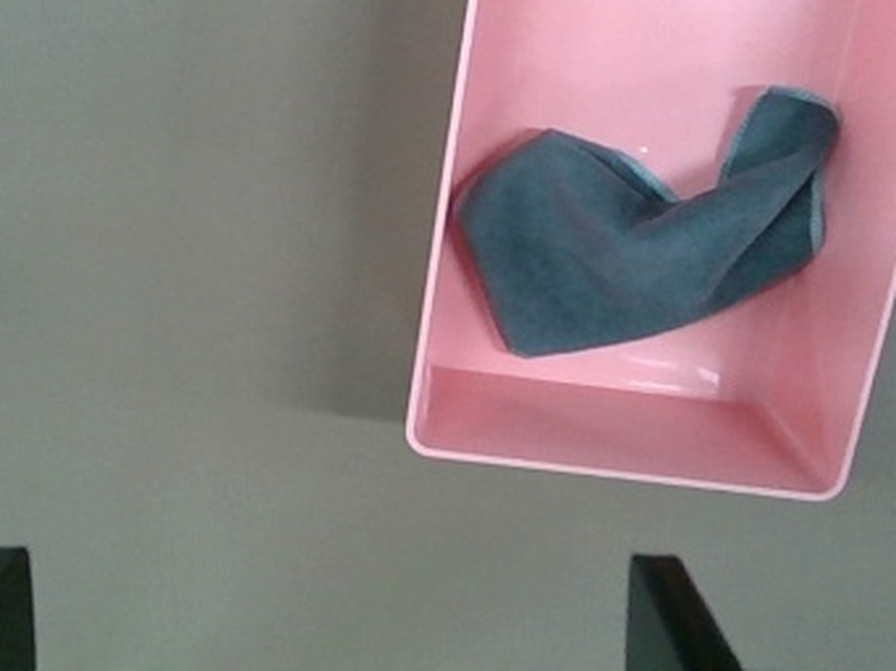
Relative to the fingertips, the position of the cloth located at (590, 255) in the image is higher.
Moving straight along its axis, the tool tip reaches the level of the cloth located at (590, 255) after 417 millimetres.
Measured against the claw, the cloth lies right.
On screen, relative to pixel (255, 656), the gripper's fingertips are higher.
